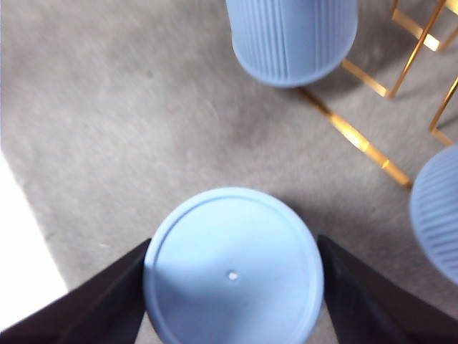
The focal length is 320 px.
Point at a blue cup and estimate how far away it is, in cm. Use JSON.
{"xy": [290, 42], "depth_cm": 17.9}
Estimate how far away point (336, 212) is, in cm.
22.6
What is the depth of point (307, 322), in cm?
10.1
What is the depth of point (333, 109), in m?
0.245
